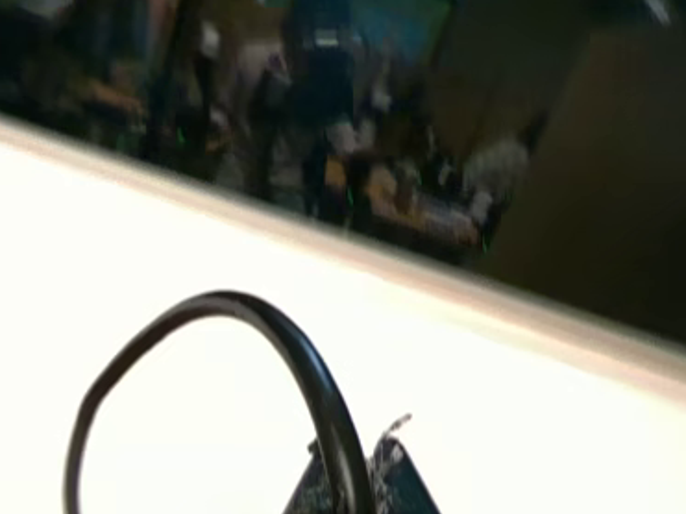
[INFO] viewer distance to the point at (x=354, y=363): 521 millimetres
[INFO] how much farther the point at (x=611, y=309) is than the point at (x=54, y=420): 256 millimetres
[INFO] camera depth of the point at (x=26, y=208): 471 millimetres
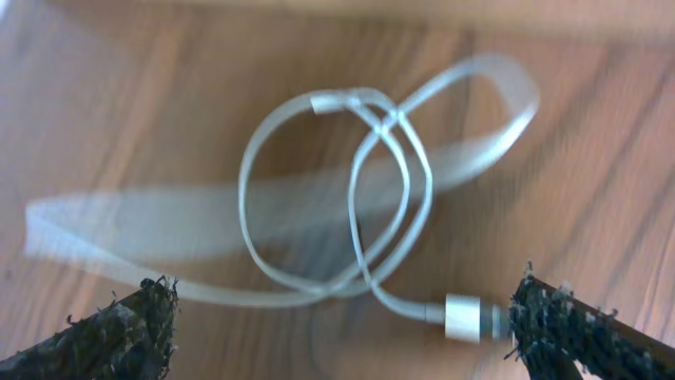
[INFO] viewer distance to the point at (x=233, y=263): 195 millimetres
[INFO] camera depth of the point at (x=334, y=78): 194 millimetres
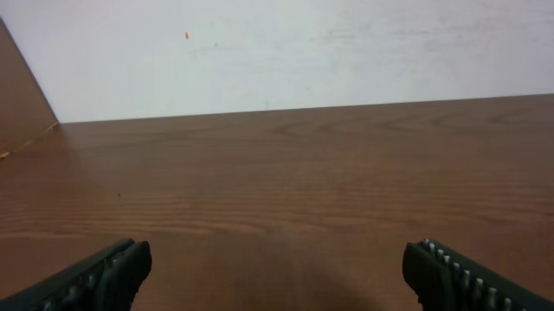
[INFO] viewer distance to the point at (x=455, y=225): 307 millimetres
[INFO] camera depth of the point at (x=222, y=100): 610 millimetres
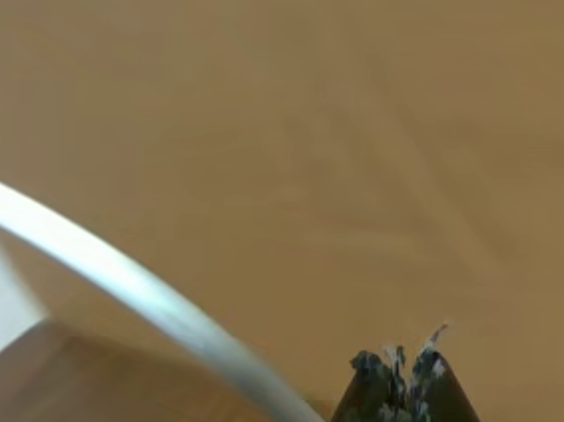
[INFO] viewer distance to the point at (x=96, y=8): 353 millimetres
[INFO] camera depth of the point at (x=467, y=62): 239 millimetres
